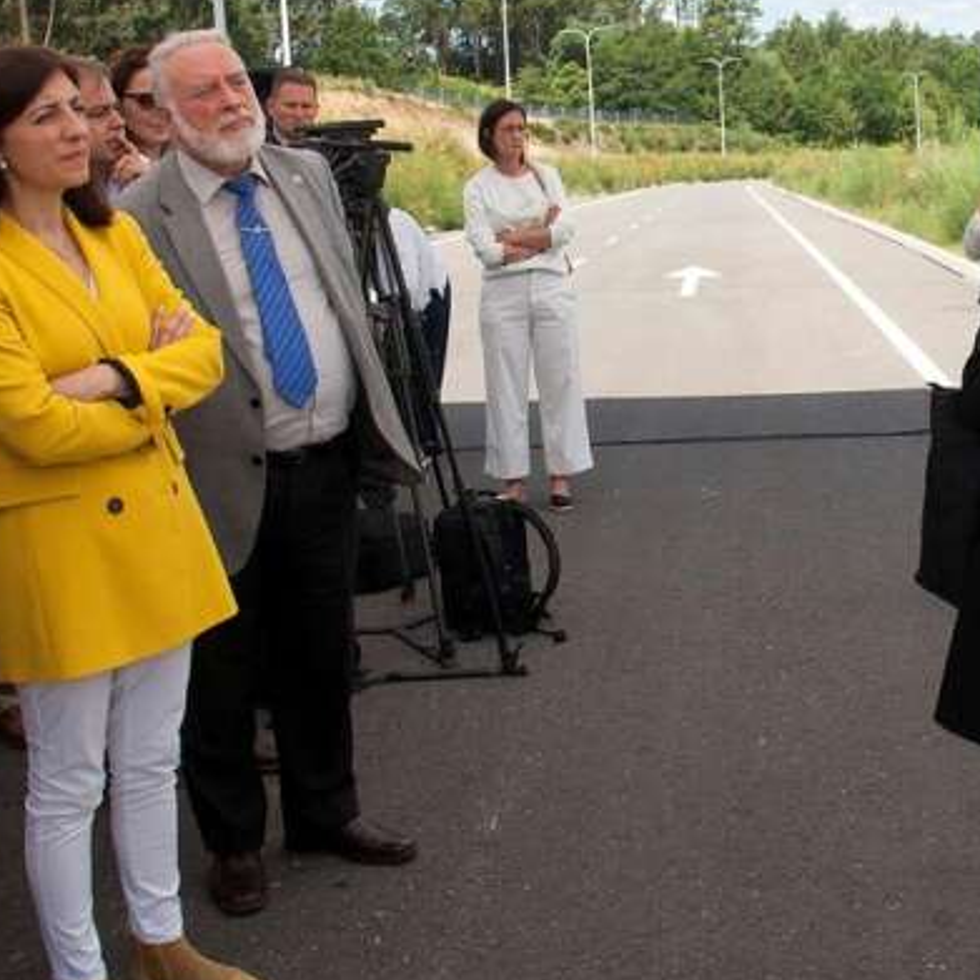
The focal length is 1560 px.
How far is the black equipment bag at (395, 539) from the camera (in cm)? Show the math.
Edges: (389, 483), (389, 592)
Physical size ≈ 37.5 cm
Size in the image = 592 - 483 = 109 px
Depth = focal length · physical size / size in the image = 1560 · 37.5 / 109 = 536.7 cm
